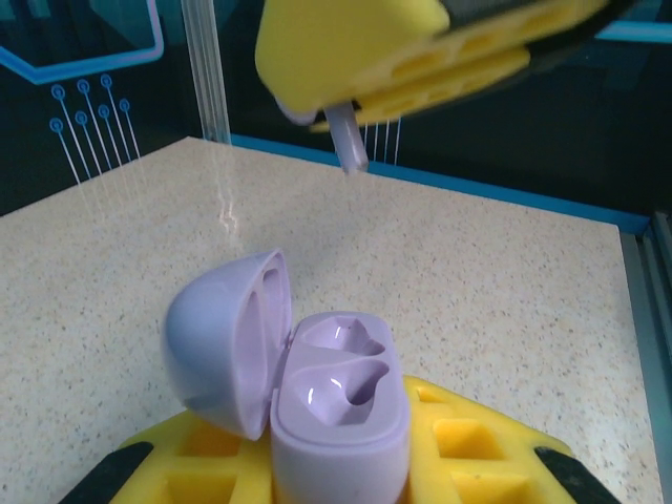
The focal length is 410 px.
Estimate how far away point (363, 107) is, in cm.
10.3
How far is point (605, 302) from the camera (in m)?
0.387
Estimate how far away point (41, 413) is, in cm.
28.7
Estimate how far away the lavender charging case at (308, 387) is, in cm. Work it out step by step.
Actual span ≈ 4.2 cm
Opposite edges: (200, 277), (403, 485)
Span in the image = √((403 − 200)² + (485 − 277)²) = 291 px
Depth = focal length × actual span ÷ span in the image = 410 × 4.2 ÷ 291 = 5.9 cm
